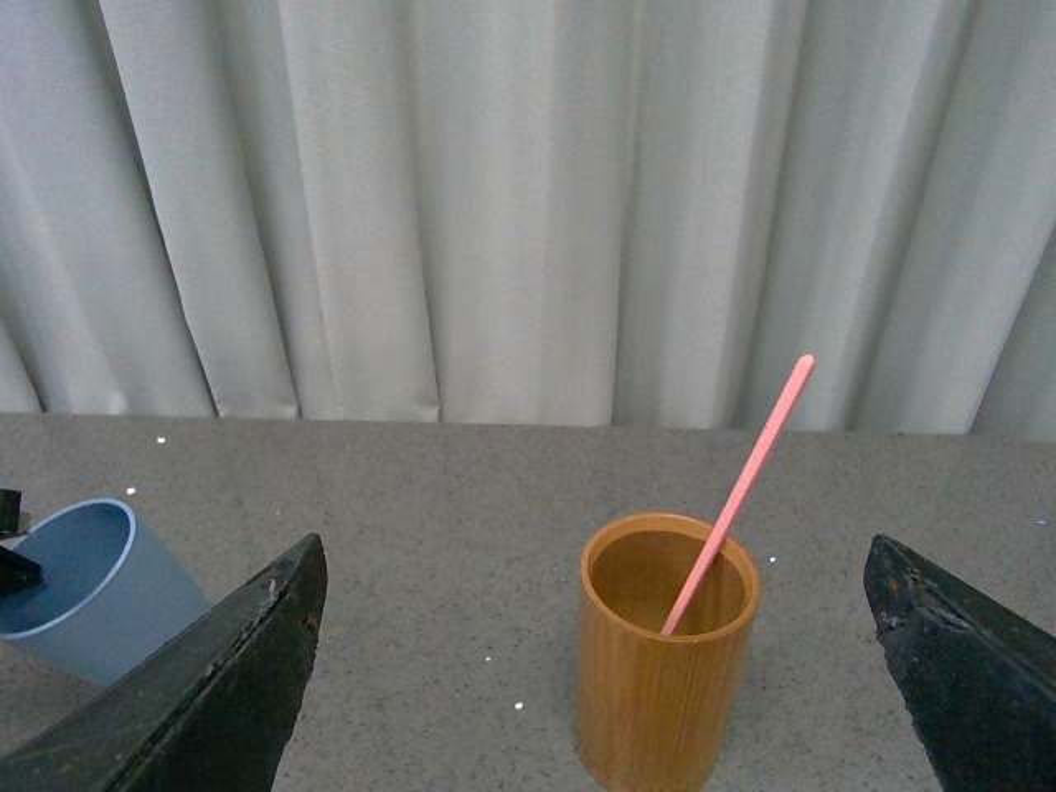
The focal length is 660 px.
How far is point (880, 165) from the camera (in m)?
0.526
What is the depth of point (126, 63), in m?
0.475
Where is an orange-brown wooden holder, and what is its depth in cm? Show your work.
Position in the image: (654, 705)
Endpoints: (580, 650), (745, 655)
Apparent size = sqrt((745 - 580)**2 + (655 - 650)**2) = 165 px
True size ~ 7.6 cm
Depth = focal length * true size / apparent size = 660 * 7.6 / 165 = 30.4 cm
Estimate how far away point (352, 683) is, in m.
0.400
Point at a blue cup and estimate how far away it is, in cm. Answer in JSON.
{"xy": [116, 594], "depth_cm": 30.7}
